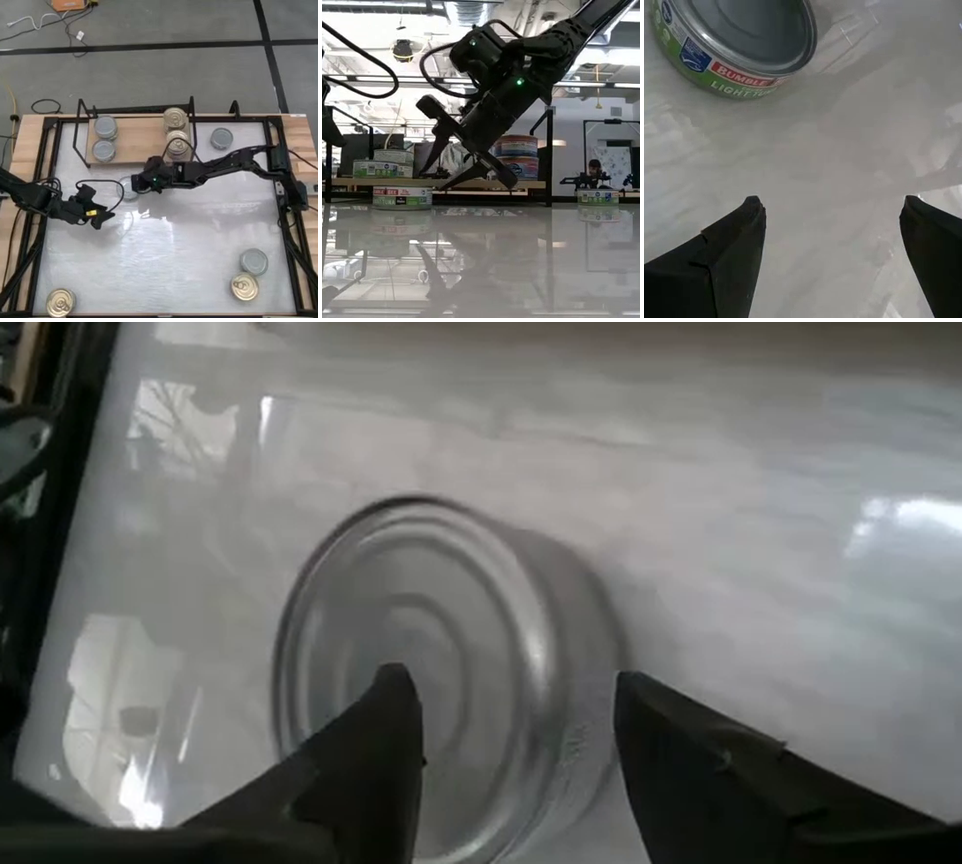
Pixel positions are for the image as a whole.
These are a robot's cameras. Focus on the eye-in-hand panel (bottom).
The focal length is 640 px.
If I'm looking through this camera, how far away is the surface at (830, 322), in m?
about 0.126 metres

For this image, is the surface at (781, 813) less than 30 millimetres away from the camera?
no

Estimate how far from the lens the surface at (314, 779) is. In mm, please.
about 66 millimetres

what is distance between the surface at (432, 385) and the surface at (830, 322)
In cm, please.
about 10.7 centimetres

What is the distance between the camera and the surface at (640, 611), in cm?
about 14.4 centimetres

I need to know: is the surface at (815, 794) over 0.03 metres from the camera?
yes

